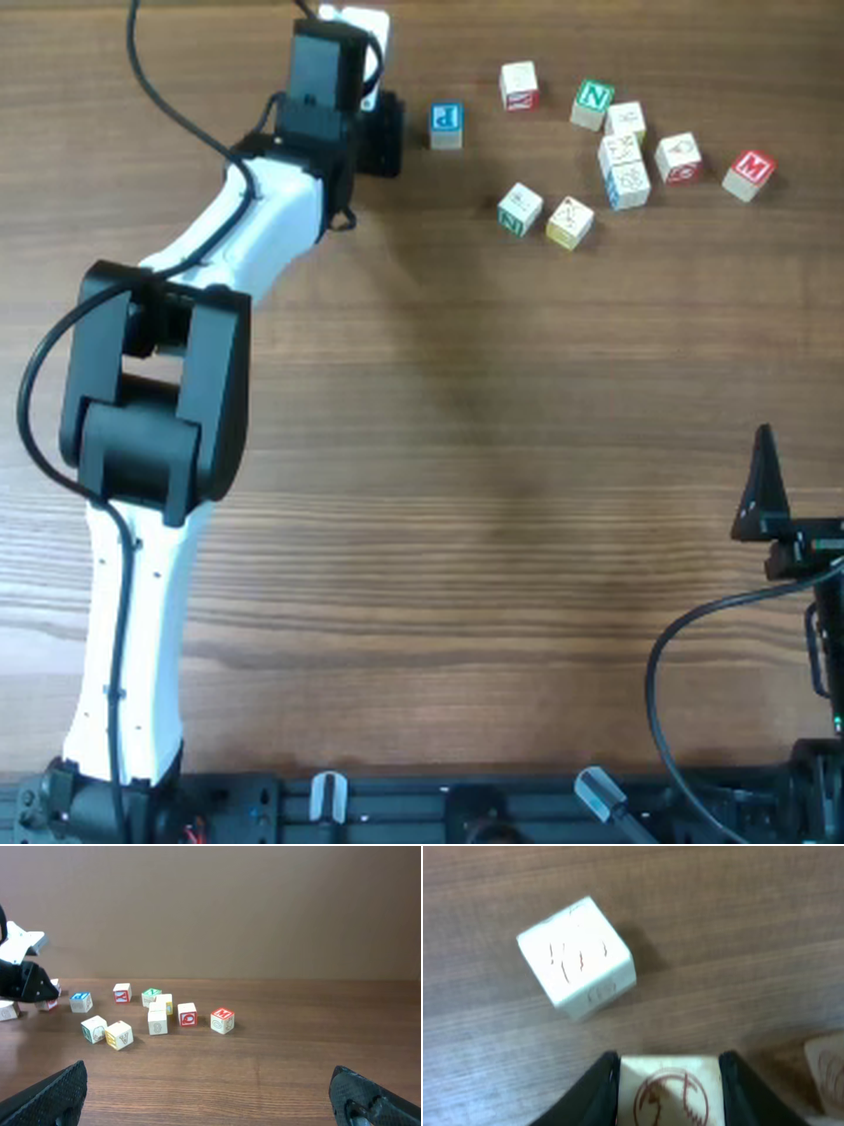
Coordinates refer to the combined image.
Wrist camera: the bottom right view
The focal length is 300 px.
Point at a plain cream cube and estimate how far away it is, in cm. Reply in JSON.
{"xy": [577, 960], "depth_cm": 10.5}
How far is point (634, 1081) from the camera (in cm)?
8.0
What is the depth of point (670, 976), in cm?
13.7
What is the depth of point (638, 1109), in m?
0.077
